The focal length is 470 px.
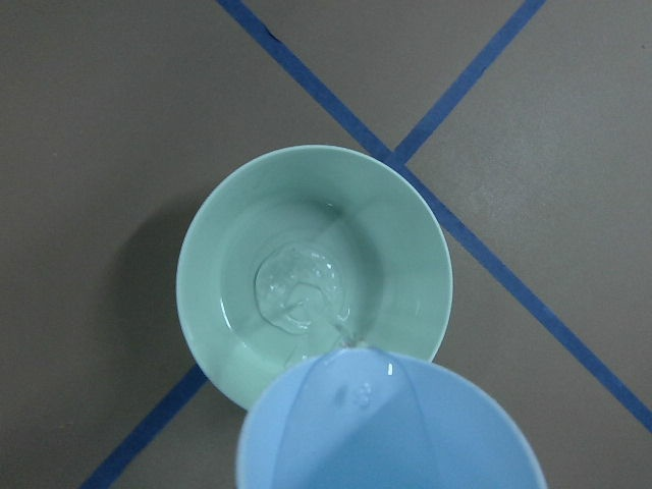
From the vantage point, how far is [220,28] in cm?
24.5

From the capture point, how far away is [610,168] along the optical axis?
29.2cm

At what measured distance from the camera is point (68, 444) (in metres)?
0.214

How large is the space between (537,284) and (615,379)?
76 mm

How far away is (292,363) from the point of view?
23.4 centimetres

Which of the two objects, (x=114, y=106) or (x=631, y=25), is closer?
(x=114, y=106)

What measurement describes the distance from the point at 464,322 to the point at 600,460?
119mm

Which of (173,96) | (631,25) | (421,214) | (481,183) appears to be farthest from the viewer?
(631,25)

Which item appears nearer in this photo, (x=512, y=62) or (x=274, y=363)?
(x=274, y=363)

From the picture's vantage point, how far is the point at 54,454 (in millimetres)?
212

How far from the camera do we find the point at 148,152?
0.232 meters

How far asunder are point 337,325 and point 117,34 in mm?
183

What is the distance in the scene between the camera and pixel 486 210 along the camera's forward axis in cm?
27.0

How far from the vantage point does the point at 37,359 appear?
0.214 m

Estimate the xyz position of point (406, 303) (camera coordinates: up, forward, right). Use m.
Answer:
(-0.030, 0.231, 0.040)

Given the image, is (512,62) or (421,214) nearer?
(421,214)

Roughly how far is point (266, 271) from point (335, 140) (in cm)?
8.0

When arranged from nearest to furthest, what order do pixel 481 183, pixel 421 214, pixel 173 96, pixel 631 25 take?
pixel 421 214, pixel 173 96, pixel 481 183, pixel 631 25

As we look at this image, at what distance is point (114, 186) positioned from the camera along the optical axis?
0.227 metres

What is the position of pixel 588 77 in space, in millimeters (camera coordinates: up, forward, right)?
(104, 294, 164)

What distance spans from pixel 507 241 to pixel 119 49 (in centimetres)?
23.2

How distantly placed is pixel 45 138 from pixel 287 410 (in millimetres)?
170

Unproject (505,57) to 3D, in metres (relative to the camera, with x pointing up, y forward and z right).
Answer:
(0.111, 0.282, 0.108)
